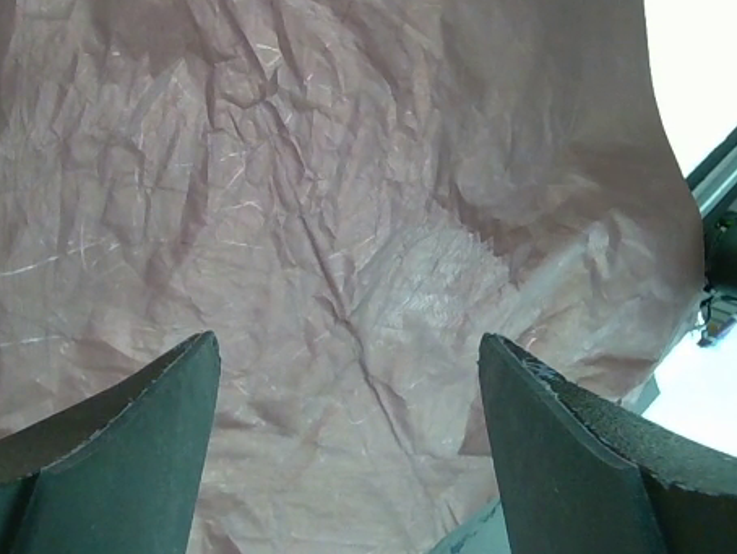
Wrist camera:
Operator: Tell me how far into the scene point (43, 64) sits, measured from the camera. Use millimeters. Return JSON.
Robot: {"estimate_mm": 228}
Operator: What's the range from the camera to point (143, 411) in millimeters? Return JSON.
Robot: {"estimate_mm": 97}
Operator: Point (354, 148) — depth in millimeters? Return JSON.
Robot: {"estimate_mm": 316}
Operator: Quick one: point (430, 483) or point (525, 10), which is farther out from the camera? Return JSON.
Robot: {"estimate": "point (430, 483)"}
Operator: How much distance separates the camera from point (646, 369) in millimeters? Return JSON.
Robot: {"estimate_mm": 466}
